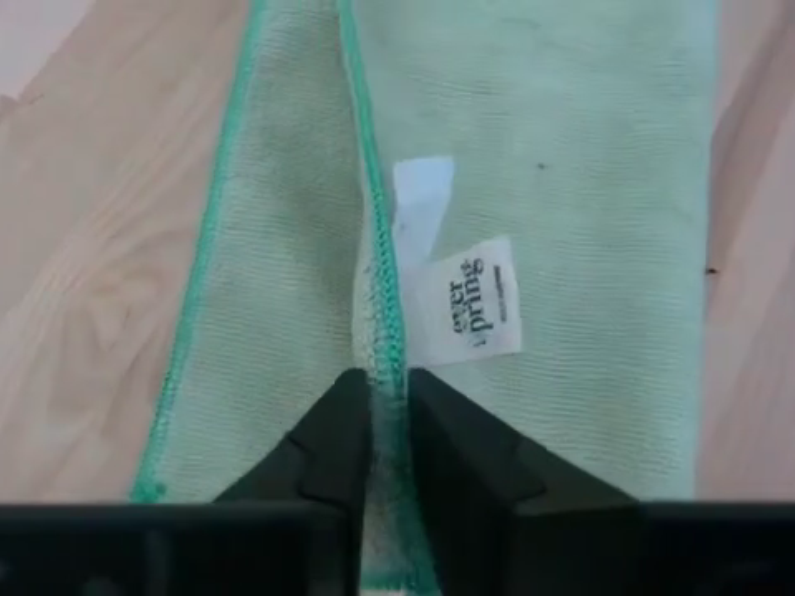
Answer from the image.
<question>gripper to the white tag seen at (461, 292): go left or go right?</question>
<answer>Right.</answer>
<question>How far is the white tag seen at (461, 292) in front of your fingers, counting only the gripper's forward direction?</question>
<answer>0.050 meters.</answer>
